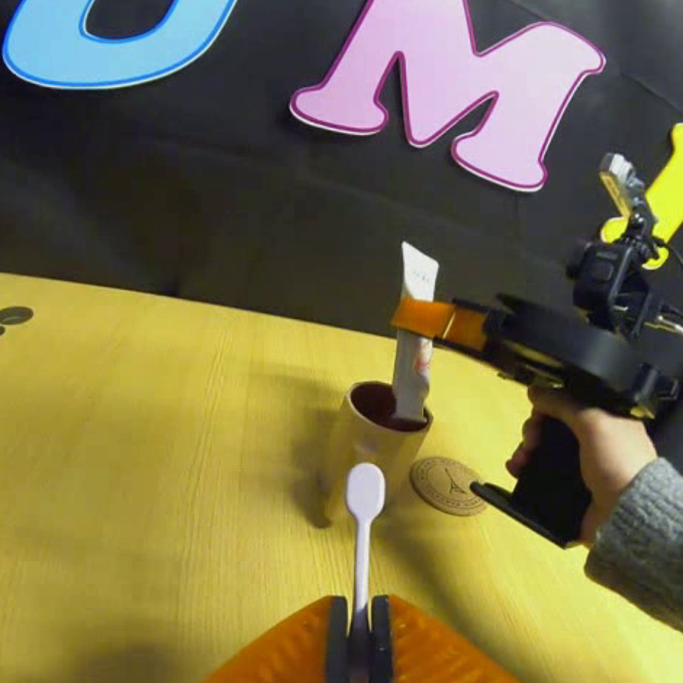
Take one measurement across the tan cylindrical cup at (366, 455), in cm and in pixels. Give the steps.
Actual size ≈ 7.0 cm
Edge pixels: (326, 443), (409, 469)
Size in the image = √((409 - 326)² + (469 - 443)²) = 87 px
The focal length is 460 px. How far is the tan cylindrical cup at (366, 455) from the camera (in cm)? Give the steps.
Distance = focal length · actual size / size in the image = 460 · 7.0 / 87 = 37.0 cm
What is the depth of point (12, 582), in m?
0.218
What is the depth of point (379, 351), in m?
0.667
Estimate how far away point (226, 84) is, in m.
0.386
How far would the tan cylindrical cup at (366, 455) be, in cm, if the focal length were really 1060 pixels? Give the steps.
Distance = focal length · actual size / size in the image = 1060 · 7.0 / 87 = 85.3 cm
